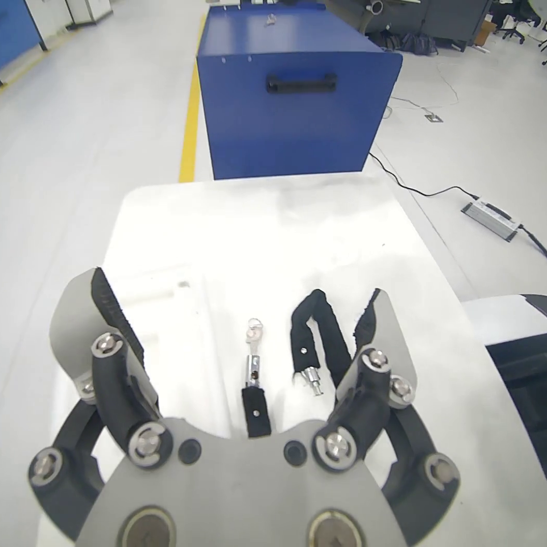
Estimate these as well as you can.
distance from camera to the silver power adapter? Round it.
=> 50 inches
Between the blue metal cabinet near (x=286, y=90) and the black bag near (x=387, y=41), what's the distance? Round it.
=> 182 inches
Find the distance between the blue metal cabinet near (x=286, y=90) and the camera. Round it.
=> 19 inches
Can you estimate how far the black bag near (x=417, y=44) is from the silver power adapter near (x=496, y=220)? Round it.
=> 151 inches
